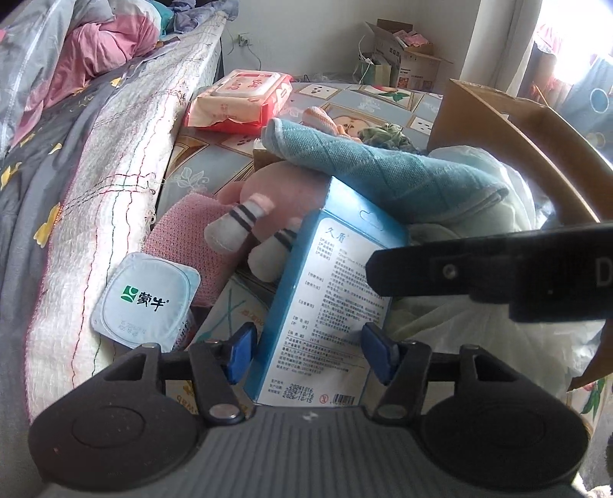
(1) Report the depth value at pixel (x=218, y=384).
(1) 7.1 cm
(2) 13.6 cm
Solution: 1
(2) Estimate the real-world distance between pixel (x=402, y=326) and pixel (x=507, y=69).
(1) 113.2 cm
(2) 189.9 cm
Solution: 2
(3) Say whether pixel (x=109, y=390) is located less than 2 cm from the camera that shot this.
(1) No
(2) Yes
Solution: 1
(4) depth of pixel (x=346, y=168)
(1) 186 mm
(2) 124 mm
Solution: 1
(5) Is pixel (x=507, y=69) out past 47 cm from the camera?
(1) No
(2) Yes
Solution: 2
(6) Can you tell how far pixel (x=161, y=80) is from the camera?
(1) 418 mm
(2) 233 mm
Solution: 1
